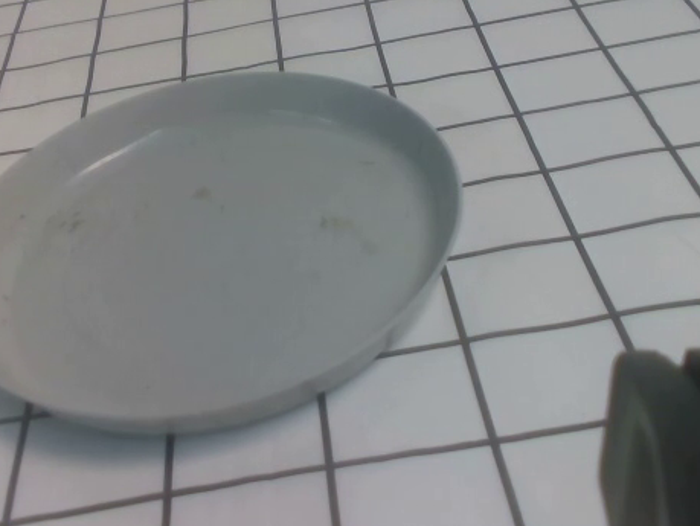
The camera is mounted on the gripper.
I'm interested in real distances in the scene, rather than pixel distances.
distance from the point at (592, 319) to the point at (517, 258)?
~3.8 centimeters.
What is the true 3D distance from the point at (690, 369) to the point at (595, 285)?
~21.1 centimeters.
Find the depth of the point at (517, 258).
~33.0 centimeters.
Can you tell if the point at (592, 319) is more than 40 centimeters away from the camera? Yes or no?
No.
